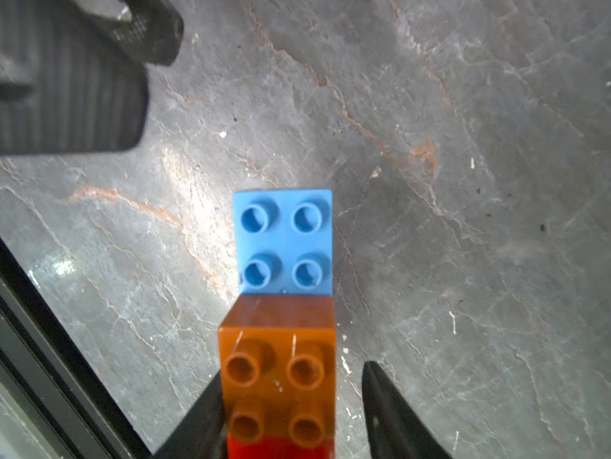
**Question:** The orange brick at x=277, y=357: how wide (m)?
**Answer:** 0.030m

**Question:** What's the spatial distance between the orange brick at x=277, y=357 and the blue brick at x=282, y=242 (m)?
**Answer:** 0.031m

